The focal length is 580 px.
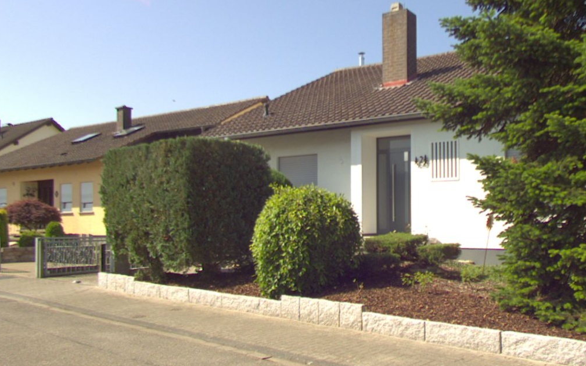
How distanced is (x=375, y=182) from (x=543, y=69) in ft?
27.3

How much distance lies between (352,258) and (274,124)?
6.26 m

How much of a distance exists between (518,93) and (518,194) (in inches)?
48.4

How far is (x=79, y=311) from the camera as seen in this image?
1019 cm

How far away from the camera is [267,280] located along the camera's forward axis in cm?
954

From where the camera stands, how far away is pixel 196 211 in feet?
35.6

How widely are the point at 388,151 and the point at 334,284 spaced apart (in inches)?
220

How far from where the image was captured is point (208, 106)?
97.8 ft

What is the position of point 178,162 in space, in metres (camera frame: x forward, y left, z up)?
(10.89, 2.09, 0.36)

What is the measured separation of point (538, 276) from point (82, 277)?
1256 centimetres

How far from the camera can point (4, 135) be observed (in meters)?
46.0

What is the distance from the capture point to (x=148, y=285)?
37.9ft

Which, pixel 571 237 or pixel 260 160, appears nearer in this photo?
pixel 571 237

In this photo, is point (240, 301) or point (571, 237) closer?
point (571, 237)

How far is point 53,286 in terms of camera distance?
1381 centimetres

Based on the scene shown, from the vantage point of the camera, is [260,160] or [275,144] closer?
[260,160]

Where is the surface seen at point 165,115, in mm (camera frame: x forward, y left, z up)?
(31482, 6681, 3422)

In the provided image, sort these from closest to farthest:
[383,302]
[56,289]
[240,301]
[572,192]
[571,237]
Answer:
[572,192], [571,237], [383,302], [240,301], [56,289]

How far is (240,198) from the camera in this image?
11543 mm

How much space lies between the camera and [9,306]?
36.9ft

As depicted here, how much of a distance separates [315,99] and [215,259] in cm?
821

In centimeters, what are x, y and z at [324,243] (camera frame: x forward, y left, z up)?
(951, -53, -98)

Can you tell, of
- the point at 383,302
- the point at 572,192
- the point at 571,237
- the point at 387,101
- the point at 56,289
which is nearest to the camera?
the point at 572,192
